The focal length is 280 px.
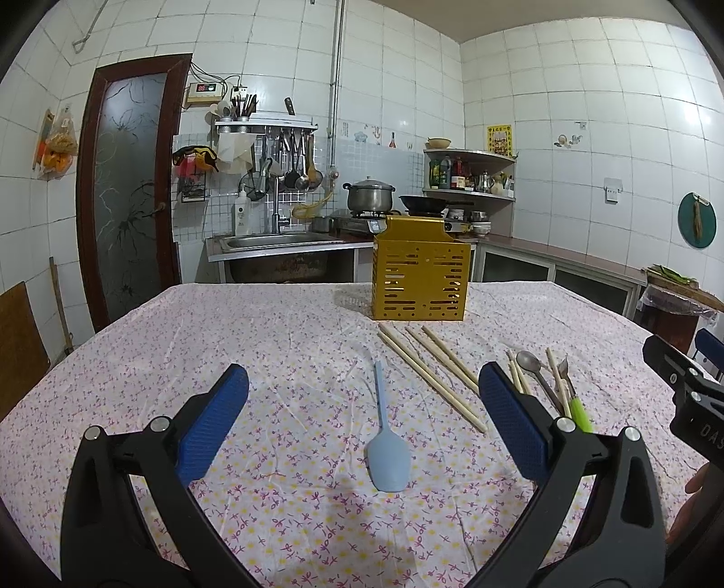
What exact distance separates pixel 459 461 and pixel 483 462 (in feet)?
0.066

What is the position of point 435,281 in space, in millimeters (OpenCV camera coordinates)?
(116, -12, 428)

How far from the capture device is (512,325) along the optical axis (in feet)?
1.373

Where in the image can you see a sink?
(276, 240)

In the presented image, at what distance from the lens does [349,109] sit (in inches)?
61.48

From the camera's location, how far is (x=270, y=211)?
1483 mm

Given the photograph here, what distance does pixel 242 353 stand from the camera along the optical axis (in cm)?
31.6

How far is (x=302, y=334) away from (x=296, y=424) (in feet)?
0.579

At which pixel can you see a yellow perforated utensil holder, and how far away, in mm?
[420,272], 423 mm

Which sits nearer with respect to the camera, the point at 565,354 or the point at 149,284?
the point at 565,354

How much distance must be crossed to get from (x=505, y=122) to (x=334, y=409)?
245.7 cm

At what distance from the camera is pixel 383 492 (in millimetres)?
154

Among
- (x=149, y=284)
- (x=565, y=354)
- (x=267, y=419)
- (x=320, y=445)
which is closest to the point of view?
(x=320, y=445)

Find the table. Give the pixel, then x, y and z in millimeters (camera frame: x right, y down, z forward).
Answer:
[281, 326], at (-120, 57, 405)

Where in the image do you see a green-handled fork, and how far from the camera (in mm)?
(577, 405), 203 mm

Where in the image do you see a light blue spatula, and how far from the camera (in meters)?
[387, 441], 0.196 meters

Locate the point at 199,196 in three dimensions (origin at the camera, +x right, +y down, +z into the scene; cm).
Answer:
(-76.5, -43.5, 111.4)

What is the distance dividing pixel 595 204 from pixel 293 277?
1955mm

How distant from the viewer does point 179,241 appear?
1263 mm

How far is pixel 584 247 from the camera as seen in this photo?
1470 millimetres

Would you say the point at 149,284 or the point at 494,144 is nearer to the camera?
the point at 149,284

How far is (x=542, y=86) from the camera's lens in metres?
1.389

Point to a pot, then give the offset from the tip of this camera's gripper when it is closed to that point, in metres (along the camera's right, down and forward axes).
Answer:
(369, 195), offset (0.040, -0.514, 1.256)
